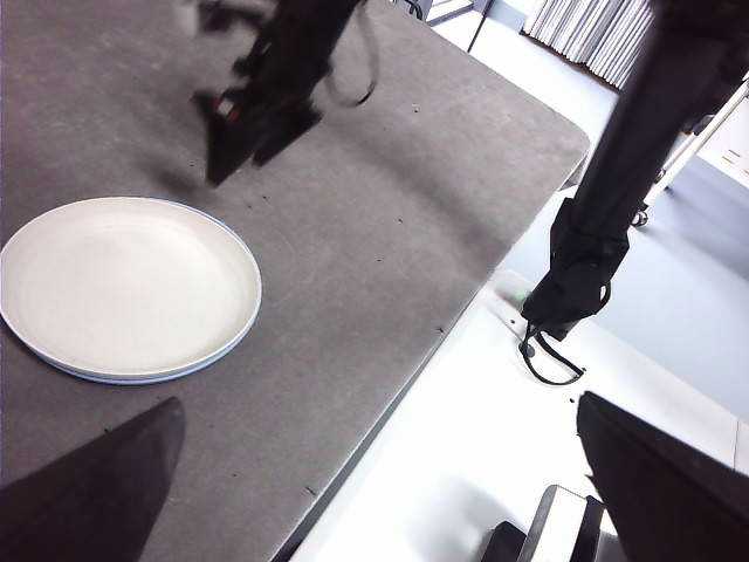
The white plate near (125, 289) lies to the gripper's left.
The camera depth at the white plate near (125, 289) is 47.3cm.
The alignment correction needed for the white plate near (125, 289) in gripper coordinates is 22.9cm to the left and 10.1cm down.
